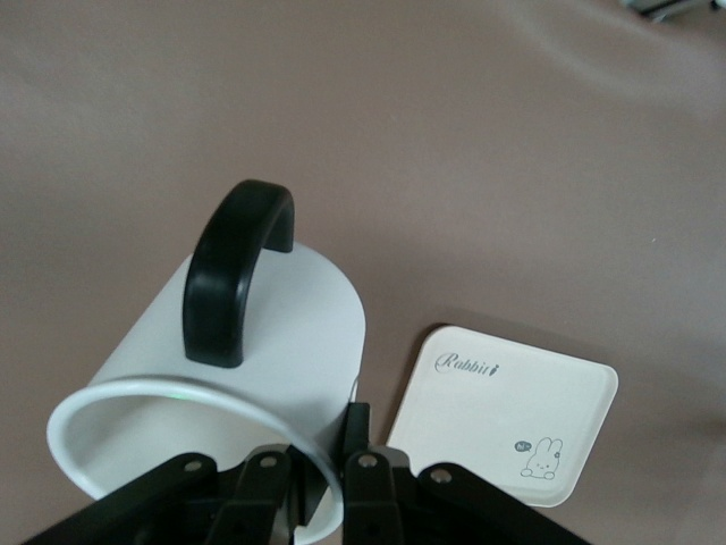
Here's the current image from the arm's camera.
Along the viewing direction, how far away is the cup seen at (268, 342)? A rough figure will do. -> Approx. 12 cm
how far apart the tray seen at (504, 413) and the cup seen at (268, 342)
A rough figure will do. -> Approx. 52 cm
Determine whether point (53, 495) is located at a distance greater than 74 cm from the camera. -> No
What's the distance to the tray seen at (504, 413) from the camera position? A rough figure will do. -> Approx. 57 cm
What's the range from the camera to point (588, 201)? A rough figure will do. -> Approx. 53 cm
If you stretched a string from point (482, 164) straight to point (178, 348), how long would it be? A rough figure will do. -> Approx. 44 cm
